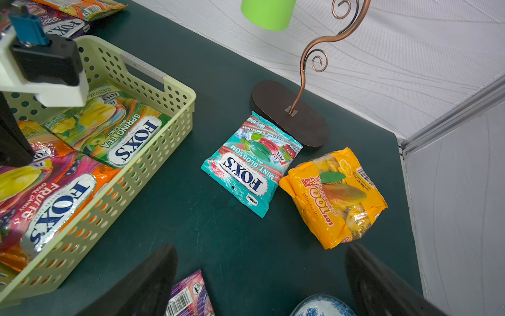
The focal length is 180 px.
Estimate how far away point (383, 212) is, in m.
0.399
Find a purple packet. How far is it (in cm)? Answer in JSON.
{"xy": [190, 301], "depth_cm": 22.4}
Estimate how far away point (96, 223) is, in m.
0.210
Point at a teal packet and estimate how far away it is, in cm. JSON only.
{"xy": [248, 166], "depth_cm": 33.5}
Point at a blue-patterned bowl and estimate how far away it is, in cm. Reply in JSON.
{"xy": [319, 304], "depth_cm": 23.9}
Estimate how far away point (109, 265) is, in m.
0.230
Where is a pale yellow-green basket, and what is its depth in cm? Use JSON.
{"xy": [104, 58], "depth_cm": 30.8}
